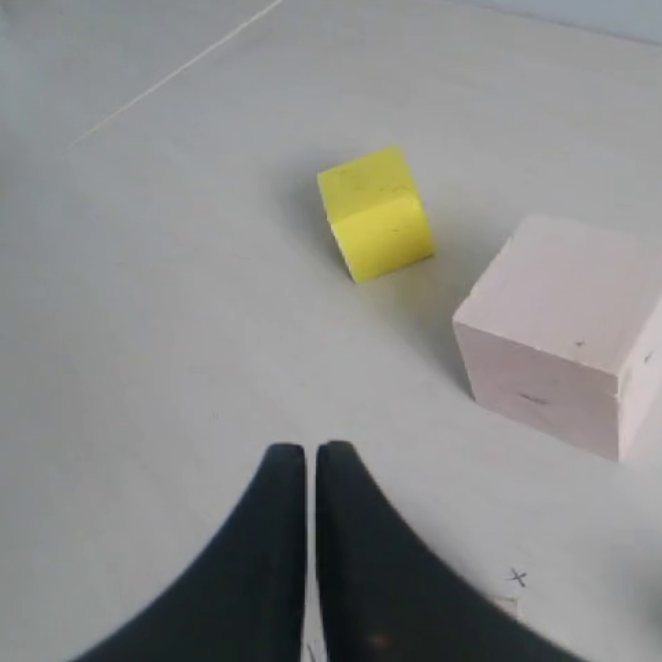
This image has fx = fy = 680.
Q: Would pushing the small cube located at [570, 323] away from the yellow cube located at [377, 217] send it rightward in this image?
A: yes
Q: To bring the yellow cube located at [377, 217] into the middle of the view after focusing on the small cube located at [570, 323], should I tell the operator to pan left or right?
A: left
